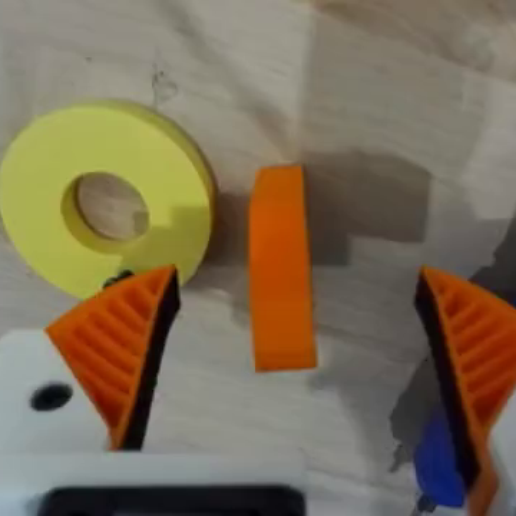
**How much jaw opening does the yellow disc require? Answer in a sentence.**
The breadth of the yellow disc is about 9.0 centimeters.

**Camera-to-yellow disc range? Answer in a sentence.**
The depth at the yellow disc is 20.7 centimeters.

